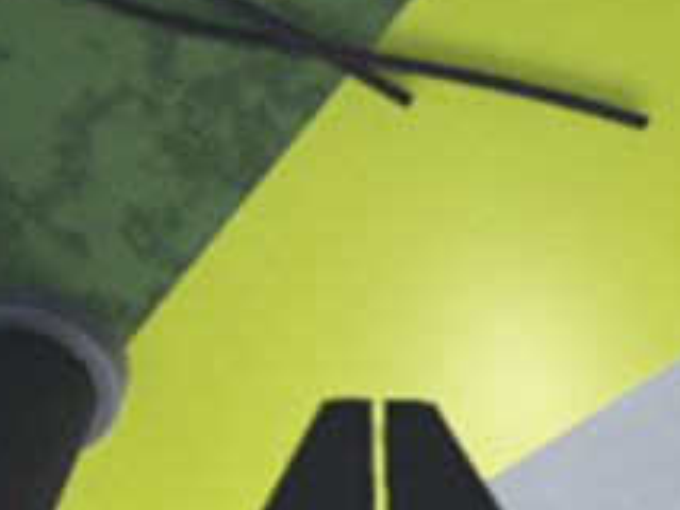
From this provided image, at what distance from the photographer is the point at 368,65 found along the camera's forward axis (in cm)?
32.8

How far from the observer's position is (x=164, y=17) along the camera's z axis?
32.1 centimetres

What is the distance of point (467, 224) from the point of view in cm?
37.1

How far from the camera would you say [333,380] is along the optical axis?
41.6 cm
